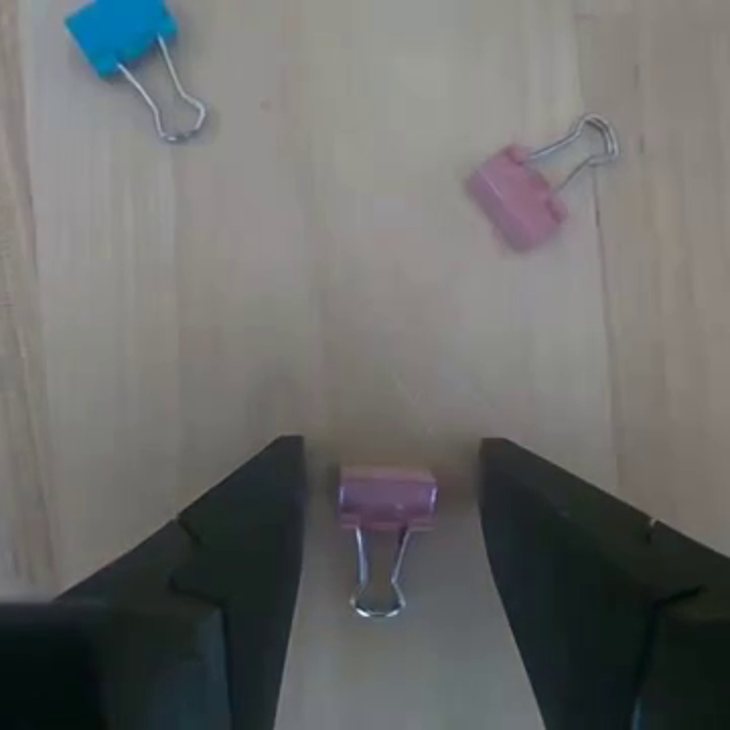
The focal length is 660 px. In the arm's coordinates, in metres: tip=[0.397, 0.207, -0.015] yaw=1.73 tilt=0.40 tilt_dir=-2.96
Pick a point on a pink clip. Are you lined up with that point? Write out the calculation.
Pink clip: pixel (388, 501)
Spot straight below the gripper: (402, 474)
Offset right in the image ≈ -0.003 m
Offset up in the image ≈ -0.001 m
Image right, in the arm's axes = (cos(yaw), sin(yaw)) = (cos(1.73), sin(1.73)) = (-0.159, 0.987)
Image up, in the arm's axes = (-sin(yaw), cos(yaw)) = (-0.987, -0.159)
Move = offset right × image right + offset up × image up = -0.003 × (-0.159, 0.987) + (-0.001) × (-0.987, -0.159) = (0.001, -0.003) m
New position = tip + move = (0.397, 0.207) + (0.001, -0.003) = (0.398, 0.204) m
Distance to move = √(0.001² + (-0.003)²) = 0.003 m
Lined up (within 0.02 m)? 0.003 < 0.02, so yes
